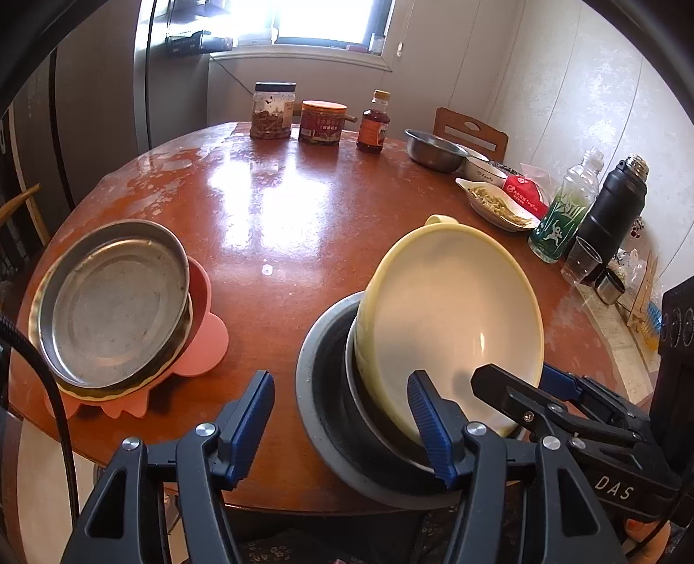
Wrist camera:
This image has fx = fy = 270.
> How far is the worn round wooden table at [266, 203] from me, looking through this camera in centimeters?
33.7
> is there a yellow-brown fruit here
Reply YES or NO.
NO
